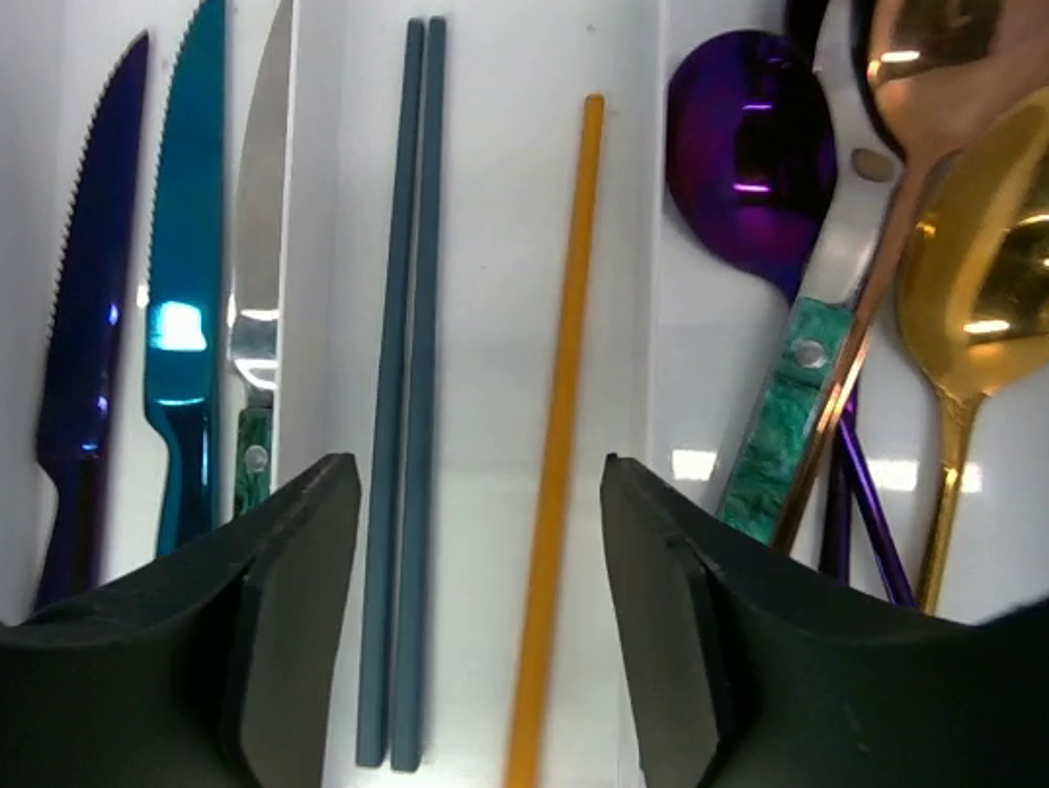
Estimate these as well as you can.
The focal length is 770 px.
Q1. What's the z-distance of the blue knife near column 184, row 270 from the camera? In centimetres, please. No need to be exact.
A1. about 20 centimetres

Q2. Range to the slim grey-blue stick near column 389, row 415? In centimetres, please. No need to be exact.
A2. about 19 centimetres

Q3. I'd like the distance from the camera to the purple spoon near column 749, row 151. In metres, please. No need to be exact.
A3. about 0.17 metres

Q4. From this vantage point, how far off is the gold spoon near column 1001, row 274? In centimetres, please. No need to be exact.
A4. about 16 centimetres

